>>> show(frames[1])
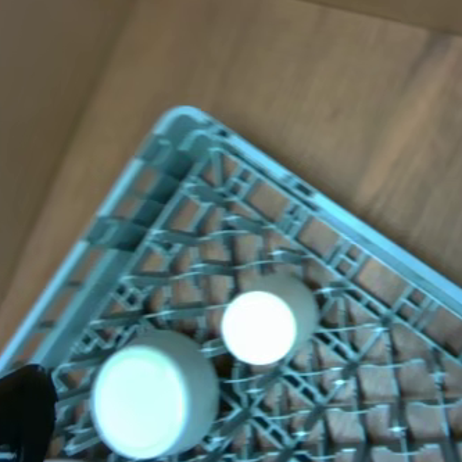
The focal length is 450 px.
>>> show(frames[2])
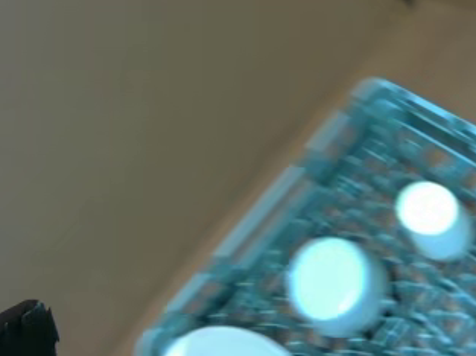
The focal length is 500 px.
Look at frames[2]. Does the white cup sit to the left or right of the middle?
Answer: right
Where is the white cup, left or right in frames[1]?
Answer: left
